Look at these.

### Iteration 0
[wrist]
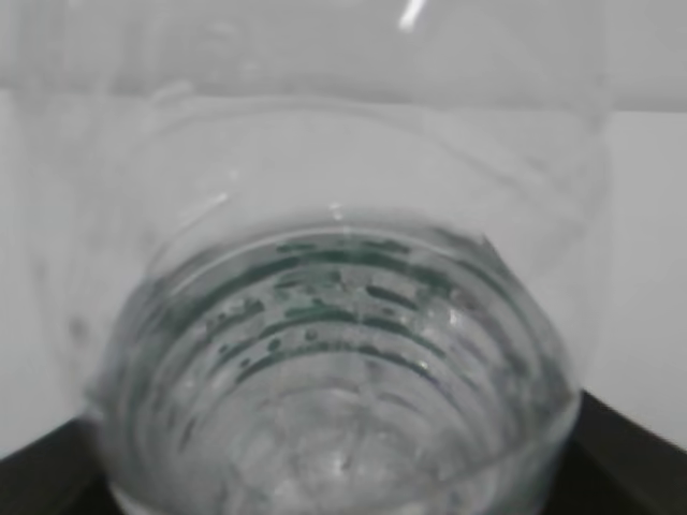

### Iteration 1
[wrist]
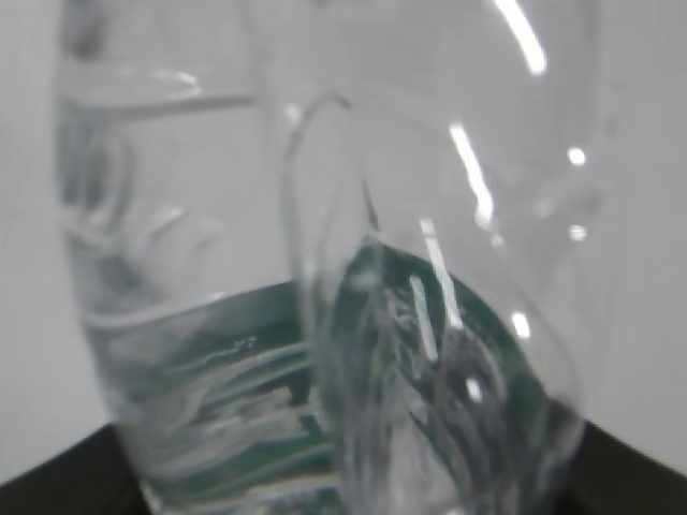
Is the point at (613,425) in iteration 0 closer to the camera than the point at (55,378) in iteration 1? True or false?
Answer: true
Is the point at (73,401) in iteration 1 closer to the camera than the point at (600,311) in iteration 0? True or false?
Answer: false
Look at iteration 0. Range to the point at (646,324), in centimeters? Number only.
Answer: 18.9
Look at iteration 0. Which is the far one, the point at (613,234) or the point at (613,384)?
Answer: point at (613,234)
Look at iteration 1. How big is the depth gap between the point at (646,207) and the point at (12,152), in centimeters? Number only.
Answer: 4.9
